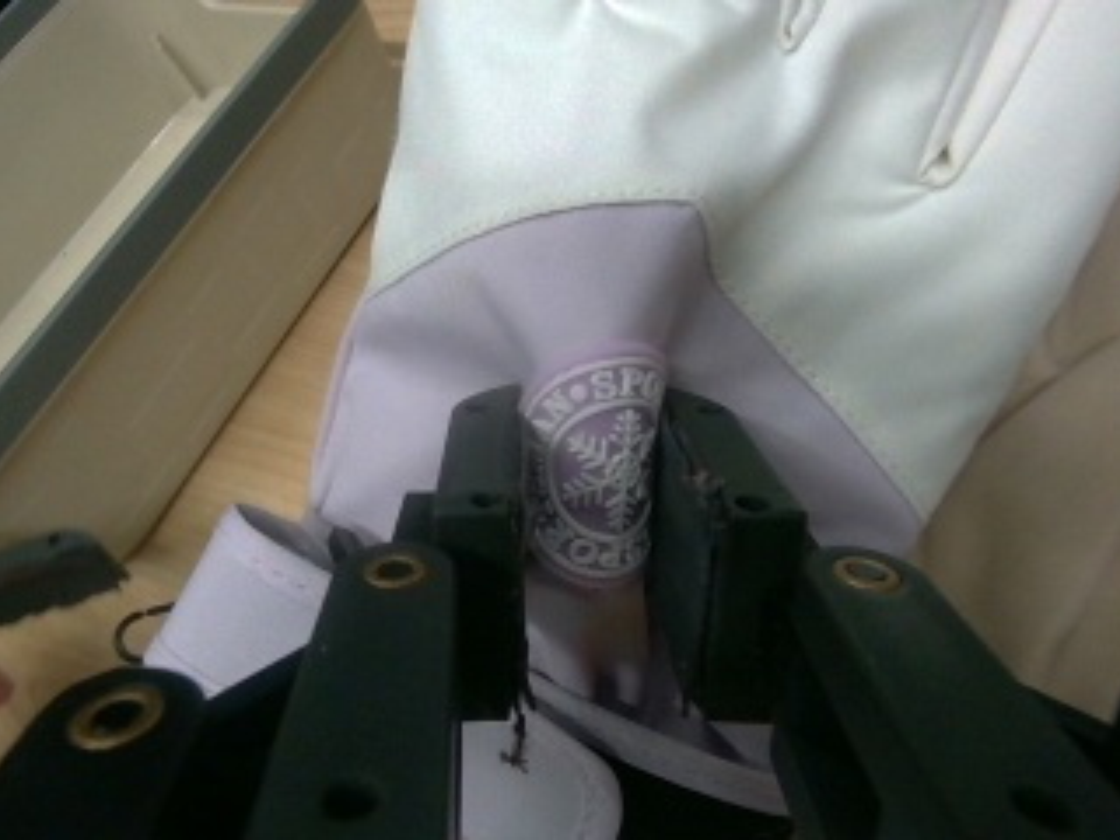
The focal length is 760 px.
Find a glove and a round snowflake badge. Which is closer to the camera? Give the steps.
Glove: at (1086, 551), depth: about 19.2 cm
Round snowflake badge: at (596, 411), depth: about 9.1 cm
Depths: 9.1 < 19.2
Closer: round snowflake badge
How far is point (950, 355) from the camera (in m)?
0.103
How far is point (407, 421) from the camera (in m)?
0.116
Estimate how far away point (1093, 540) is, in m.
0.193
